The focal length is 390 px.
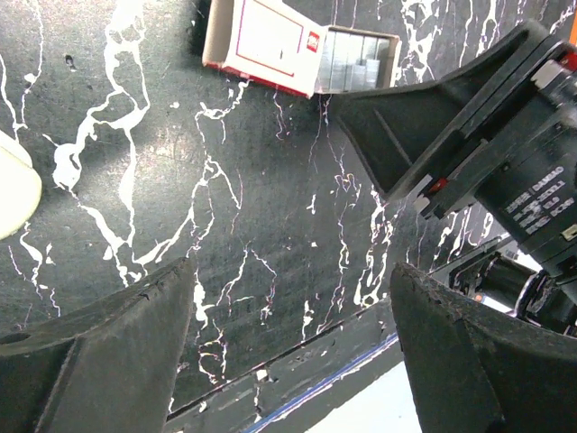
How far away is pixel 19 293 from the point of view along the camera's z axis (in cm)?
18.2

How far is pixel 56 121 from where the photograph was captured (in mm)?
166

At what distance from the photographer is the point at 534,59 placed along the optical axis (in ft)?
0.492

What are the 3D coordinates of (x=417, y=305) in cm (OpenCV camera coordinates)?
(3.8, 2.6, 11.3)

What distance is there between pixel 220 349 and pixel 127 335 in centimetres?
19.9

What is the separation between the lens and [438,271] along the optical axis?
1.531 feet

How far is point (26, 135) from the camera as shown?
16.2cm

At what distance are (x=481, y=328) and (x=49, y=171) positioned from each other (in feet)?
0.580

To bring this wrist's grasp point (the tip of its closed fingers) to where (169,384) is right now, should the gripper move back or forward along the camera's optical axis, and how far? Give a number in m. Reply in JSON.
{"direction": "back", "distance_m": 0.028}

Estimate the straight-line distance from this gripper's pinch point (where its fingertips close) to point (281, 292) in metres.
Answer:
0.155

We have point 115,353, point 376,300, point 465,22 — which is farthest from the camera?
point 376,300

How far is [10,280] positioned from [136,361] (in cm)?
11.9

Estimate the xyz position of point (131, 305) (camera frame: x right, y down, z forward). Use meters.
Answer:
(-0.038, 0.022, 0.096)

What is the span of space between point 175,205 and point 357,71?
0.465ft

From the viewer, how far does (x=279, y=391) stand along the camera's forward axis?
0.347m

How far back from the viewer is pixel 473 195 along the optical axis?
19.5 cm

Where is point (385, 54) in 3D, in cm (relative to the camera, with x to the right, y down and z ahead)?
(6.4, -10.6, 25.4)

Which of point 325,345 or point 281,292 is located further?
point 325,345

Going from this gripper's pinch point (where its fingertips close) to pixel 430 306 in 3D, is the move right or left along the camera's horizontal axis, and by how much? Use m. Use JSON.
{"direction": "right", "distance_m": 0.037}

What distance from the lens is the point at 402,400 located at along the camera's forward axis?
1.813 feet

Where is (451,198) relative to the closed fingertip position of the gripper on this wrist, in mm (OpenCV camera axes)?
(79, -28, 39)

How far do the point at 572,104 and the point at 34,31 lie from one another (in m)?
0.214

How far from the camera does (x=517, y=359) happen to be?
0.063 meters

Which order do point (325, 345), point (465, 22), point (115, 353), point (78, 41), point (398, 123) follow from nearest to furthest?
point (115, 353) → point (78, 41) → point (398, 123) → point (465, 22) → point (325, 345)

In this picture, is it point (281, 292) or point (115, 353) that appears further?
point (281, 292)

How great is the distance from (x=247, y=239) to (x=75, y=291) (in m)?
0.103

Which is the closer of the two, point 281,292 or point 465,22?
point 281,292
